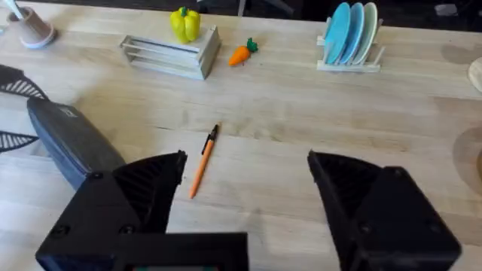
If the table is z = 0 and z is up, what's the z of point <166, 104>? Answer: 0.0 cm
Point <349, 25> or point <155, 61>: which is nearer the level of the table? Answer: point <155, 61>
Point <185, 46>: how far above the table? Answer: 5.9 cm
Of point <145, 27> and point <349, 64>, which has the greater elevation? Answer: point <145, 27>
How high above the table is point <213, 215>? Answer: 0.0 cm
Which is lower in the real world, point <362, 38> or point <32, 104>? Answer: point <362, 38>
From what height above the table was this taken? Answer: 48.8 cm
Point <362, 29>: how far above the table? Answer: 10.0 cm
